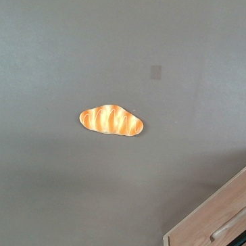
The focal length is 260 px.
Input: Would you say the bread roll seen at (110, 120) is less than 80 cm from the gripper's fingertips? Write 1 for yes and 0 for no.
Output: 1
